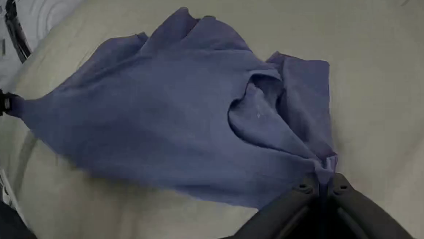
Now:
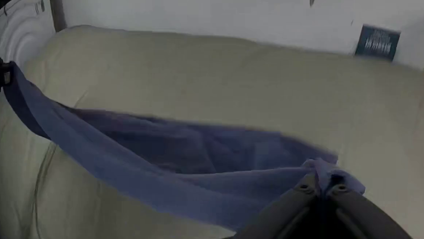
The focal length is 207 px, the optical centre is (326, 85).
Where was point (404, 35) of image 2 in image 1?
out of view
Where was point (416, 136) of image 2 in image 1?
[405, 6]
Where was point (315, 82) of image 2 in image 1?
out of view
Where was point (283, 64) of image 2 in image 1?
out of view
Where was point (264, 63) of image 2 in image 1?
out of view
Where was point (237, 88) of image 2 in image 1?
out of view
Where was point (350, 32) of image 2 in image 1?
out of view
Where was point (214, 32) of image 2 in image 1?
out of view
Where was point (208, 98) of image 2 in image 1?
out of view
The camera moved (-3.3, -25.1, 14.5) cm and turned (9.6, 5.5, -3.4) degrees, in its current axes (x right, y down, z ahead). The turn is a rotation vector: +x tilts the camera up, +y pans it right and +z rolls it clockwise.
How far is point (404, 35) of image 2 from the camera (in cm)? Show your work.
Match in image 1: out of view, so can't triangulate
Estimated depth: about 84.3 cm
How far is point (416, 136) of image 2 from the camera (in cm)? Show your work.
Match in image 1: (405, 6)
Lens distortion: too large to triangulate
Estimated depth: about 47.1 cm
